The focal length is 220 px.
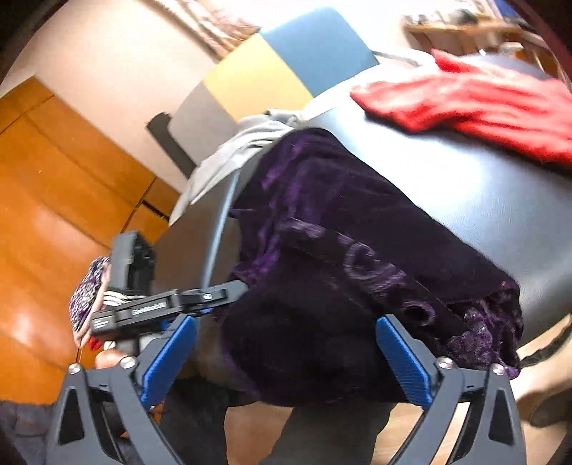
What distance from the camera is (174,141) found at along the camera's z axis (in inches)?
46.29

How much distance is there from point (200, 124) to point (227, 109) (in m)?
0.193

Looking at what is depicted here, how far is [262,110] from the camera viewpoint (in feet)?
3.267

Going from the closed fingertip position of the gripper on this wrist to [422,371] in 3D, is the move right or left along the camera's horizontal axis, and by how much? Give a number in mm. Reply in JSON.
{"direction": "right", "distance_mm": 54}

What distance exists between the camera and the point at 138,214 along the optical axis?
1.245m

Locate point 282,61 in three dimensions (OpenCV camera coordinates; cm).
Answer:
(-0.6, -91.8, 80.9)

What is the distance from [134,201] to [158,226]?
26.0 centimetres

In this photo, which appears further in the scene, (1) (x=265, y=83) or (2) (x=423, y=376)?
(1) (x=265, y=83)

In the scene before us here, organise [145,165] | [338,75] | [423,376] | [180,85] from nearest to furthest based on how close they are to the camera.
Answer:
[423,376]
[338,75]
[180,85]
[145,165]

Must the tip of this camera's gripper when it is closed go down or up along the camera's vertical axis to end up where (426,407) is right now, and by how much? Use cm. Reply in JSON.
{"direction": "down", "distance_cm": 2.3}

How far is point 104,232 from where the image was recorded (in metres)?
0.997

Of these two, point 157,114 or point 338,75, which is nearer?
point 338,75

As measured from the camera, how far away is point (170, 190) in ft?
5.144

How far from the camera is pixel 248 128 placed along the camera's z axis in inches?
39.87

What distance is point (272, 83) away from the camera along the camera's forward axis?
0.893 metres

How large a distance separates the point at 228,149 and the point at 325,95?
22.90 inches

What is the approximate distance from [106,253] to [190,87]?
45.13 inches

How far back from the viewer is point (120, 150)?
4.061 feet

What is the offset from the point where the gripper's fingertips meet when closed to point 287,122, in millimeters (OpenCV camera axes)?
(17, -657, 853)

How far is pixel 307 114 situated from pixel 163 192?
1227 millimetres

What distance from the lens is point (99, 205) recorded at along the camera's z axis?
39.59 inches

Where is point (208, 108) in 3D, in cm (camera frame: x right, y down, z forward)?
(-42.7, -77.1, 101.0)

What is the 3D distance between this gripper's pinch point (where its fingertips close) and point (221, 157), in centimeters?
115.9

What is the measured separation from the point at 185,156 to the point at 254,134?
0.569m

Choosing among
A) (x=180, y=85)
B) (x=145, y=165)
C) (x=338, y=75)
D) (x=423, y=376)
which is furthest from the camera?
(x=145, y=165)

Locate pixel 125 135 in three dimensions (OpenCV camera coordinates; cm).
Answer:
(-118.9, -82.6, 117.1)

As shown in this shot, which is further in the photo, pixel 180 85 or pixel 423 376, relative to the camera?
pixel 180 85
